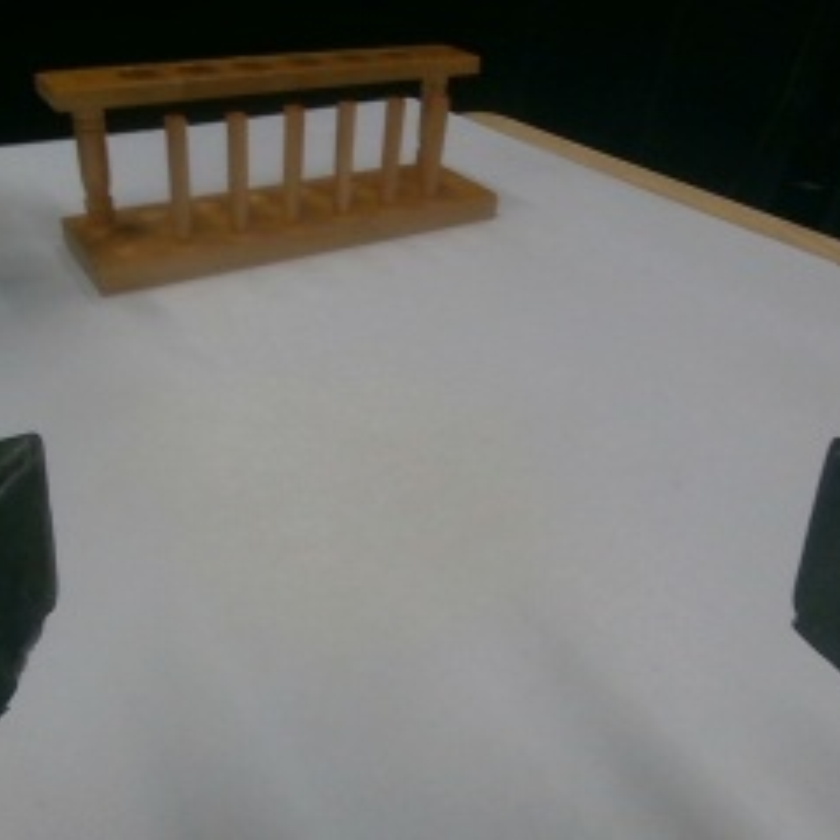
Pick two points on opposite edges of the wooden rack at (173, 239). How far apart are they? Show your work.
Real span ≈ 20.0 cm
Opposite edges: (84, 181), (441, 136)
Apparent span = √((441 − 84)² + (181 − 136)²) = 360 px
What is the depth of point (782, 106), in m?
1.444
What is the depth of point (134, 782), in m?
0.171
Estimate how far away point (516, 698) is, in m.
0.194
